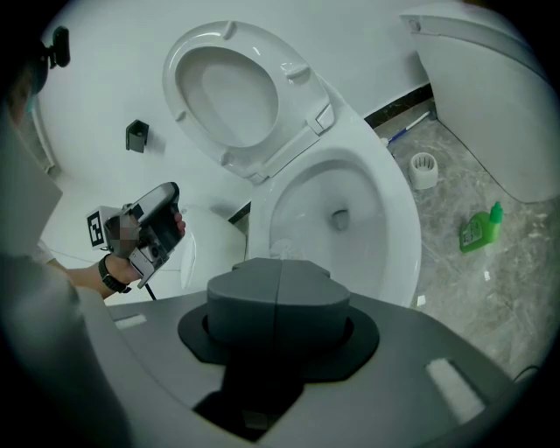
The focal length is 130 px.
Query: the surface at x=247, y=100 or the bowl located at x=397, y=227 nearer to camera
Result: the bowl located at x=397, y=227
Query: Tell me if the surface at x=364, y=183 is beyond 40 centimetres from the camera.
Result: nope
Query: Can you tell if the surface at x=290, y=226 is more than 100 centimetres away from the camera?
Result: nope
Query: I'm trying to tell which is farther from the camera, the surface at x=267, y=150 or the surface at x=183, y=139.
Result: the surface at x=183, y=139
Query: Range to the surface at x=198, y=125? Answer in cm. Round it. Say it as you would aloud.
Result: twenty-eight centimetres
Query: Can you tell how far the surface at x=396, y=228 is from the camera? Answer in cm. Round it. Say it as you would aloud.
Result: thirteen centimetres
Query: How much distance lies between the surface at x=183, y=139 and the bowl located at x=397, y=227, point to point? Answer in cm. Round it. Say it as you would aloud.
Result: one hundred one centimetres
